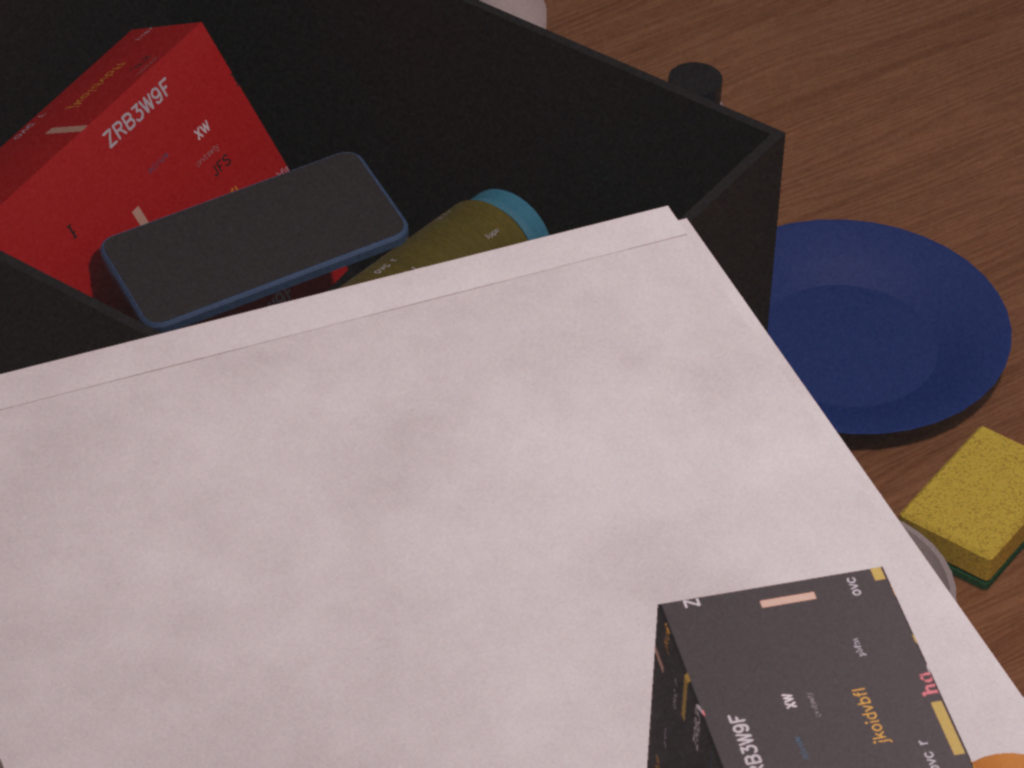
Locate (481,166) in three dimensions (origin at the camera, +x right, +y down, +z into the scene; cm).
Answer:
(-1.6, -11.6, 169.9)

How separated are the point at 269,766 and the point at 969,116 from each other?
112.0 cm

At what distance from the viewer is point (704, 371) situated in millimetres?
1026

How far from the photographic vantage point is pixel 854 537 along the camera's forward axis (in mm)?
971

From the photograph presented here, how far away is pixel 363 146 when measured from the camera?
1749 millimetres

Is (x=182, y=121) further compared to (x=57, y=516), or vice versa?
(x=182, y=121)

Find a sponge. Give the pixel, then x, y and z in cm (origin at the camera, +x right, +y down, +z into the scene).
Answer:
(975,508), at (24.0, 6.4, 164.4)

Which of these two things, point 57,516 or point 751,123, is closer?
point 57,516

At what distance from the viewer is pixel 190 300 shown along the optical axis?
5.151 feet

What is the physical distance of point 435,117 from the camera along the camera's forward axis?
1.699m

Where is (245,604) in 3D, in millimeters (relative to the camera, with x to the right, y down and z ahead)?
(-79, 66, 946)

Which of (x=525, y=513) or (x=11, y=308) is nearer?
(x=525, y=513)

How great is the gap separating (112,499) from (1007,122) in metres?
1.056

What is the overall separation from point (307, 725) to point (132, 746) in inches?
1.97

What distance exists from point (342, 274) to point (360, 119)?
0.086 meters

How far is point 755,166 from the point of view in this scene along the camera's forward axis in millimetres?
1544

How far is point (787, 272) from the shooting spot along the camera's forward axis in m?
1.805

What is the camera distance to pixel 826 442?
100.2 cm
